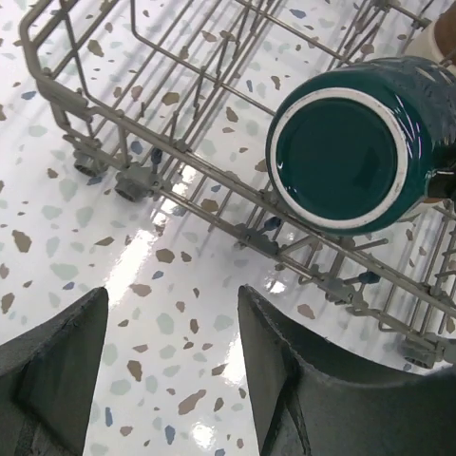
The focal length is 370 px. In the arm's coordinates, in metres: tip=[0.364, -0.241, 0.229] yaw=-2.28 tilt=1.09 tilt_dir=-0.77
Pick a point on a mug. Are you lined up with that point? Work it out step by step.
Mug: pixel (360, 138)
Going straight down, the gripper lands at: (157, 311)
Error right in the picture: about 0.083 m
Error up in the picture: about 0.069 m
Picture right, in the arm's axes = (cos(yaw), sin(yaw)) = (cos(-2.28), sin(-2.28)) = (-0.651, -0.759)
Picture up, in the arm's axes = (-sin(yaw), cos(yaw)) = (0.759, -0.651)
Move = error right * picture right + error up * picture up = 0.083 * (-0.651, -0.759) + 0.069 * (0.759, -0.651) = (-0.002, -0.108) m
Goal = tip + move = (0.364, -0.241) + (-0.002, -0.108) = (0.362, -0.349) m
Length of the move = sqrt((-0.002)^2 + (-0.108)^2) = 0.108 m
Lined up (within 0.02 m)? 0.108 >= 0.02, so no
